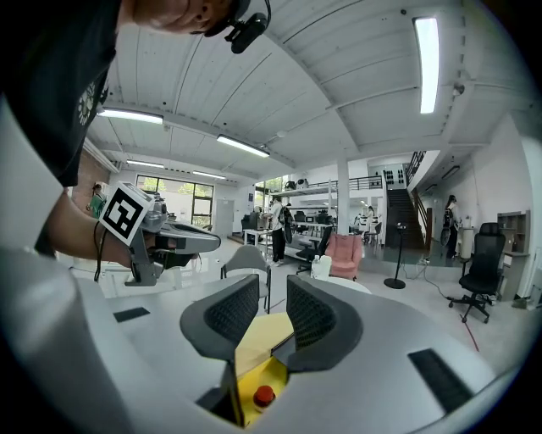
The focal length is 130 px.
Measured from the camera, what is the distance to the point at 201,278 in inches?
84.24

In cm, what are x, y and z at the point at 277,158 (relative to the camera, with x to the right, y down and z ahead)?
(15.5, -153.6, 340.3)

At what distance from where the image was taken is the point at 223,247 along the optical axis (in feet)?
14.242

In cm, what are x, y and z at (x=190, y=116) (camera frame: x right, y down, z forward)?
(-151.6, -181.8, 183.6)

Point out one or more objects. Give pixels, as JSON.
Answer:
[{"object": "red cap", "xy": [264, 395]}]

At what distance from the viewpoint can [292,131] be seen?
2.379 meters

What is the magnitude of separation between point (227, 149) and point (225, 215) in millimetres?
3185

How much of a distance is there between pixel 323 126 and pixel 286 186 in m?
2.018

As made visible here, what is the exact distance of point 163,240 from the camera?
160 millimetres

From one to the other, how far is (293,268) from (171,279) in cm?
239.7

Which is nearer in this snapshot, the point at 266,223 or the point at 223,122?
the point at 223,122

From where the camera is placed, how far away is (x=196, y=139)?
2630 mm

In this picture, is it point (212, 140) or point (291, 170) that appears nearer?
point (212, 140)

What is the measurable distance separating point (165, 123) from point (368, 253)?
5299 millimetres

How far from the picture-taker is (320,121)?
1963 millimetres

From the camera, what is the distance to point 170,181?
15.526ft

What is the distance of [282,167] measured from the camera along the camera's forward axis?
4251 mm

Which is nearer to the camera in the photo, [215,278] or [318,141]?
[215,278]
